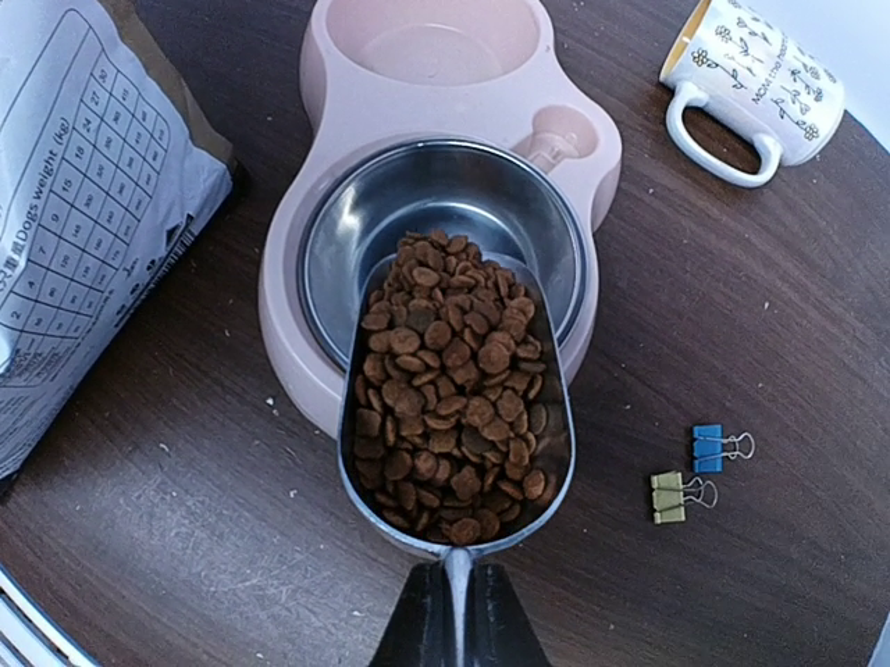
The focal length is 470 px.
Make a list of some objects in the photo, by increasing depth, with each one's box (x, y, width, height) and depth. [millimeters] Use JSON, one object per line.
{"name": "brown dog kibble", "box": [350, 231, 198, 315], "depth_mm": 117}
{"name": "pink pet feeder", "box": [260, 0, 362, 436], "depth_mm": 184}
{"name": "stainless steel bowl", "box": [298, 139, 292, 231], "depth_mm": 203}
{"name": "yellow binder clip", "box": [651, 471, 68, 54], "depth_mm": 214}
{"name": "blue binder clip", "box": [693, 425, 62, 49], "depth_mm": 221}
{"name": "white mug", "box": [659, 0, 185, 188], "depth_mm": 228}

